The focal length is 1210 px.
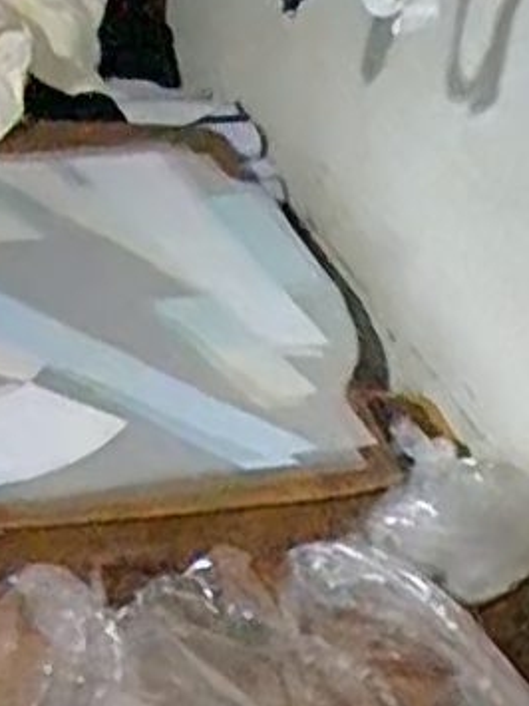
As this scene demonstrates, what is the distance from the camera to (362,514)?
2.934ft

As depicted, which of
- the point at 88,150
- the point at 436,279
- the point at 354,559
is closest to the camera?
the point at 354,559

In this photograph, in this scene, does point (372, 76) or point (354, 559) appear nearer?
point (354, 559)

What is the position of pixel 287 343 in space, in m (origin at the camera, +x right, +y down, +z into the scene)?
(0.019, -0.009, 1.041)

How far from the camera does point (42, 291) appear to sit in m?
1.09

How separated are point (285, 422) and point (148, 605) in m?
0.25

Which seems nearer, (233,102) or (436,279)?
(436,279)

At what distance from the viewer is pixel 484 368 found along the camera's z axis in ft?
3.33

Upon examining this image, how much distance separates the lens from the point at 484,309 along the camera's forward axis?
1.01 m

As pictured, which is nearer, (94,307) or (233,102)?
(94,307)

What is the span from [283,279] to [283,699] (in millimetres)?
425

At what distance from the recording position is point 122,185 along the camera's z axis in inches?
46.10

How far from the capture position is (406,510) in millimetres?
880

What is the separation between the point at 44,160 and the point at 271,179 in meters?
0.29

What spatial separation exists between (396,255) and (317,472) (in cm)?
31.1

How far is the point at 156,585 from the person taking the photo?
76.0 cm

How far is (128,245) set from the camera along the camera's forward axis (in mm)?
1117

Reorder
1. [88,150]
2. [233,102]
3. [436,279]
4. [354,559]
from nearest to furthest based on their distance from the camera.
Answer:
[354,559] < [436,279] < [88,150] < [233,102]

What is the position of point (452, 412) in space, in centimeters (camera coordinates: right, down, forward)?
(16.2, 5.1, 106.6)

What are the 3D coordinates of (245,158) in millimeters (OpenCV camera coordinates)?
(-22, -222, 1368)

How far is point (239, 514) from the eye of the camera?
0.88 metres

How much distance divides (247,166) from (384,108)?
0.27m

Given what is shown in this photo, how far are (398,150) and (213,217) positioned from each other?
188 millimetres
